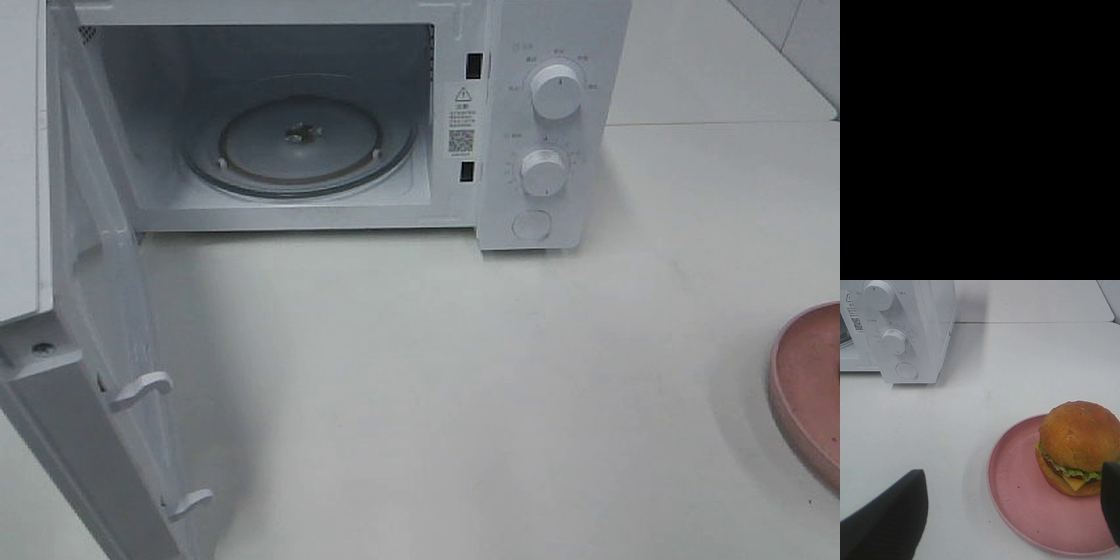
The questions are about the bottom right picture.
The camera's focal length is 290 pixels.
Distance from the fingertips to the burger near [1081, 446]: 23.0 centimetres.
